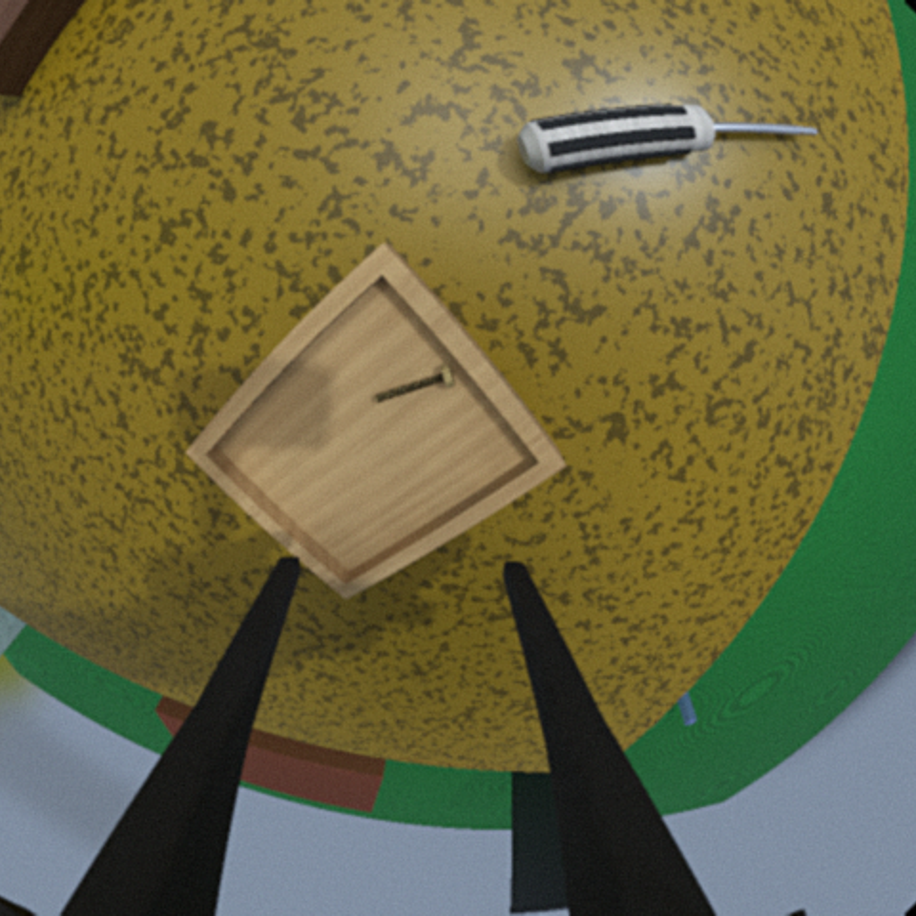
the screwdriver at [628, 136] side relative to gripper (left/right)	Right
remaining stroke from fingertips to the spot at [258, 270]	30 mm
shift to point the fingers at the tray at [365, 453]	13 mm left and 26 mm up
